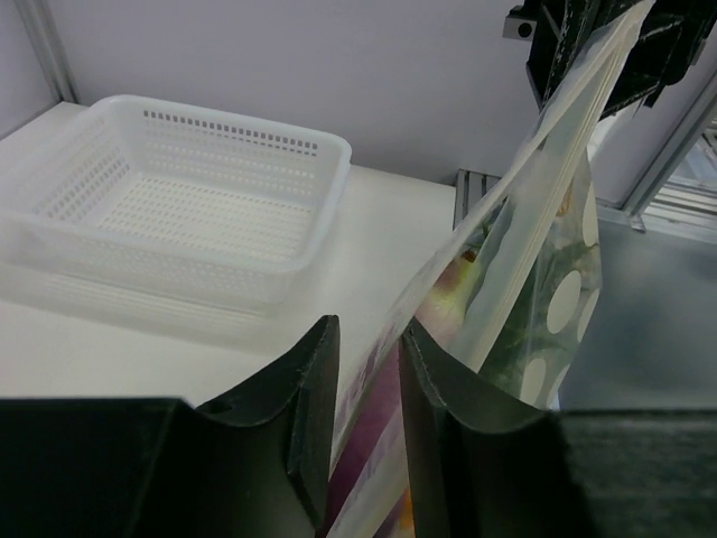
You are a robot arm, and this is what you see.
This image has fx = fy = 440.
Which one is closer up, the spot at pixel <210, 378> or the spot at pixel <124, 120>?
spot at pixel <210, 378>

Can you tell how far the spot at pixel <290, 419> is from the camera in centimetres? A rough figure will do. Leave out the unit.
7

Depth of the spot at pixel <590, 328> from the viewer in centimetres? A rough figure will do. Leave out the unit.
55

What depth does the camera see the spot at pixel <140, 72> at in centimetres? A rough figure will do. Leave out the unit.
74

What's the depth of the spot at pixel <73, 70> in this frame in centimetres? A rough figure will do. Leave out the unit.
76

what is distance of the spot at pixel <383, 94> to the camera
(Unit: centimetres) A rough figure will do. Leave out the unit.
69

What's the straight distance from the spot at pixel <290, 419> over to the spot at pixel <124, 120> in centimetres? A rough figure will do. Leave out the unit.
66

